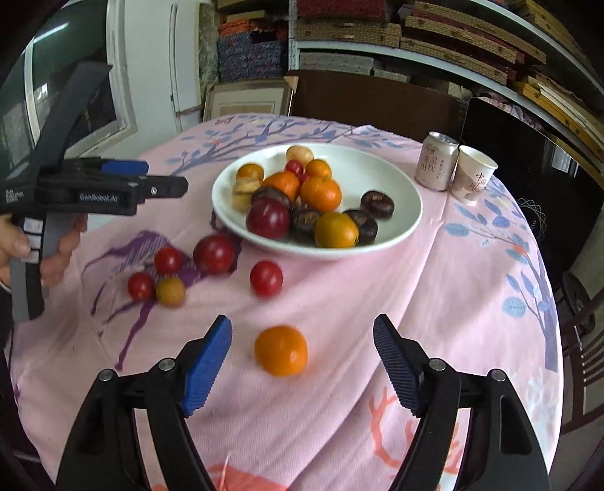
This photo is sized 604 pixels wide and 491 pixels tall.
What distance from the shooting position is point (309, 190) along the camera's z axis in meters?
0.243

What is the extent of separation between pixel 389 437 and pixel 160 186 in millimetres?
242

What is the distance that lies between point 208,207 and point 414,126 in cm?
103.5

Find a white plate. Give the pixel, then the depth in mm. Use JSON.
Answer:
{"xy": [377, 170], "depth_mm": 321}

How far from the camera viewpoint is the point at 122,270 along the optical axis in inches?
8.32

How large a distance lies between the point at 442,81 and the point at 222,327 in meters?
1.279

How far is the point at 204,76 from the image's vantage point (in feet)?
3.588

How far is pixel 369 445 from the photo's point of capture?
114 millimetres

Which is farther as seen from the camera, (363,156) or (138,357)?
(363,156)

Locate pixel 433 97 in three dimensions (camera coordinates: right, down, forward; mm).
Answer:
(586, -725, 745)

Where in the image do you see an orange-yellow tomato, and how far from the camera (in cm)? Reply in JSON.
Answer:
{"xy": [249, 172], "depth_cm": 26.4}

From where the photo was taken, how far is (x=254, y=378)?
149mm

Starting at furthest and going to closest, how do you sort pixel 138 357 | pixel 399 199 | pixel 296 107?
pixel 296 107, pixel 399 199, pixel 138 357

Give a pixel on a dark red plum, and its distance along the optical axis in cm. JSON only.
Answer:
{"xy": [268, 218], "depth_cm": 19.8}

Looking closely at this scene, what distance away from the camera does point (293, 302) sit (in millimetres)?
194

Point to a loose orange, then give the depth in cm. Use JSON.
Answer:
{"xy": [281, 351], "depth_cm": 14.0}

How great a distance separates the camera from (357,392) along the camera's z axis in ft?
0.461

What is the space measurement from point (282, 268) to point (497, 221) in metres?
0.341

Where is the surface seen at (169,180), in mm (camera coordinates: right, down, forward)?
(-104, -60, 152)

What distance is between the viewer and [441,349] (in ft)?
0.516

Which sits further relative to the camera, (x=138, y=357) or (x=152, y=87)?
(x=152, y=87)
